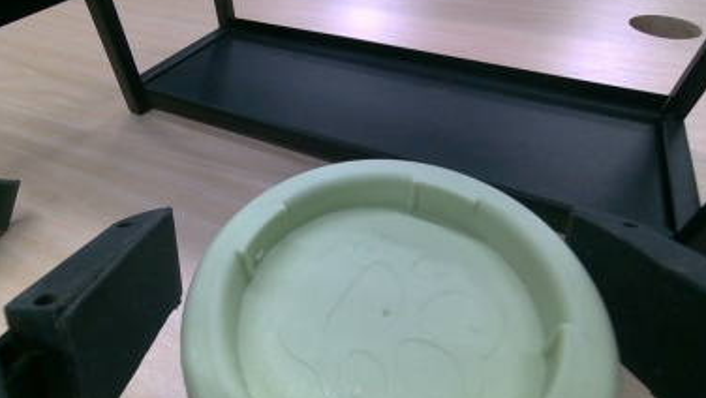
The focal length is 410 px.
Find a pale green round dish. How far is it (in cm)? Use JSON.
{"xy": [395, 305], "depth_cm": 8.6}
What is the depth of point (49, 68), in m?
0.316
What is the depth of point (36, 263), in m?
0.179
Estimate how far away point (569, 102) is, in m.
0.225
